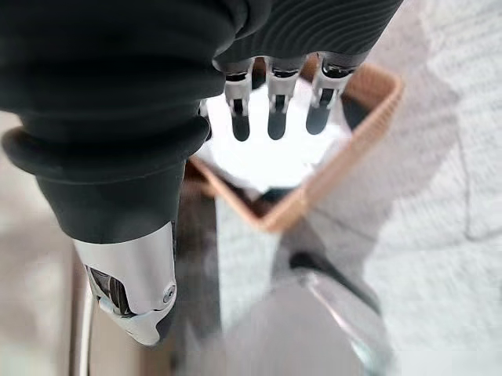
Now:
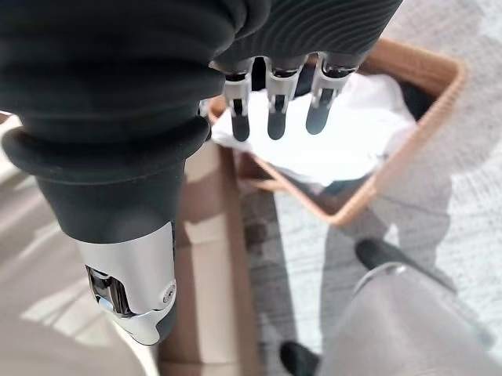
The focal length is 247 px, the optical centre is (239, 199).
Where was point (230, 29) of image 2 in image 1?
on the gripper
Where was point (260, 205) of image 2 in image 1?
[199, 211]
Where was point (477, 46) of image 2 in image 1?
[416, 74]
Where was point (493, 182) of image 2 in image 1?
[421, 203]
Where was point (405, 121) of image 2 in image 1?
[342, 132]
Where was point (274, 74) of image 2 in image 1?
on the gripper
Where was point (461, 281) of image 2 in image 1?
[385, 299]
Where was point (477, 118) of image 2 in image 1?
[410, 142]
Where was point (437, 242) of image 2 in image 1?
[366, 258]
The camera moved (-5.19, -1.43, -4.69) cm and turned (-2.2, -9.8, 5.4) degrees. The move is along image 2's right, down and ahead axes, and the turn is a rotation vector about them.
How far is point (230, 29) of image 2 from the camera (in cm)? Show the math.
Same point in image 1: it moves with the camera, so can't triangulate
Estimated depth ≈ 6.1 cm
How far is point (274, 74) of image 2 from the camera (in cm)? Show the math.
Same point in image 1: it moves with the camera, so can't triangulate
Estimated depth ≈ 15.0 cm
